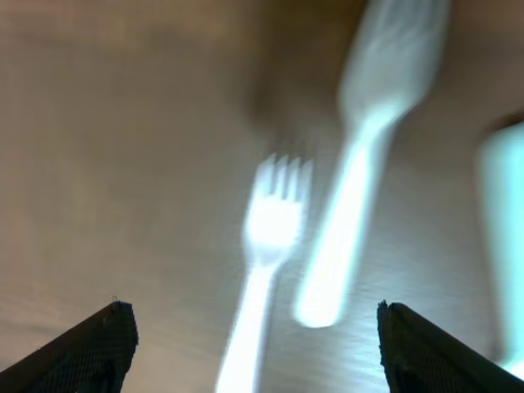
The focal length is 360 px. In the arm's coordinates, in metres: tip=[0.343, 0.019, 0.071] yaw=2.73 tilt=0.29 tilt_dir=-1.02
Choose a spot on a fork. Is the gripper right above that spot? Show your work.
Fork: at (275, 216)
Going straight down, the gripper lands at: (290, 220)
Gap right in the image ~ -0.007 m
Gap up in the image ~ 0.001 m
Image right, in the arm's axes = (cos(yaw), sin(yaw)) = (cos(2.73), sin(2.73)) = (-0.916, 0.400)
Image up, in the arm's axes = (-sin(yaw), cos(yaw)) = (-0.400, -0.916)
Move = gap right * image right + gap up * image up = -0.007 * (-0.916, 0.400) + 0.001 * (-0.400, -0.916) = (0.006, -0.004) m
Target = tip + move = (0.343, 0.019) + (0.006, -0.004) = (0.349, 0.015) m
Distance to move = sqrt(0.006**2 + (-0.004)**2) = 0.007 m
Lined up (within 0.02 m)? 0.007 < 0.02, so yes
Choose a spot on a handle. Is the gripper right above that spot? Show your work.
Handle: at (239, 371)
Going straight down, the gripper lands at: (290, 220)
Gap right in the image ~ -0.026 m
Gap up in the image ~ -0.100 m
Image right, in the arm's axes = (cos(yaw), sin(yaw)) = (cos(2.73), sin(2.73)) = (-0.916, 0.400)
Image up, in the arm's axes = (-sin(yaw), cos(yaw)) = (-0.400, -0.916)
Move = gap right * image right + gap up * image up = -0.026 * (-0.916, 0.400) + (-0.100) * (-0.400, -0.916) = (0.064, 0.081) m
Target = tip + move = (0.343, 0.019) + (0.064, 0.081) = (0.407, 0.100) m
Distance to move = sqrt(0.064**2 + 0.081**2) = 0.103 m
Lined up (within 0.02 m)? 0.103 >= 0.02, so no
